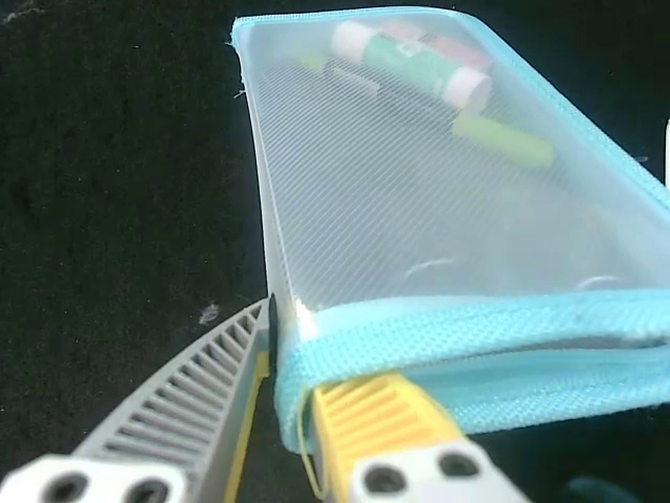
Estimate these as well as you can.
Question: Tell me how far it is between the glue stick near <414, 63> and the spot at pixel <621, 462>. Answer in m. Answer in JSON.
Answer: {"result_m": 0.208}

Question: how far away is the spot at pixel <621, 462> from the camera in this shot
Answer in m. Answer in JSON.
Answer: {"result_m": 0.212}

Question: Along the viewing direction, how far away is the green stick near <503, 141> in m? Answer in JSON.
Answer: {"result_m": 0.211}

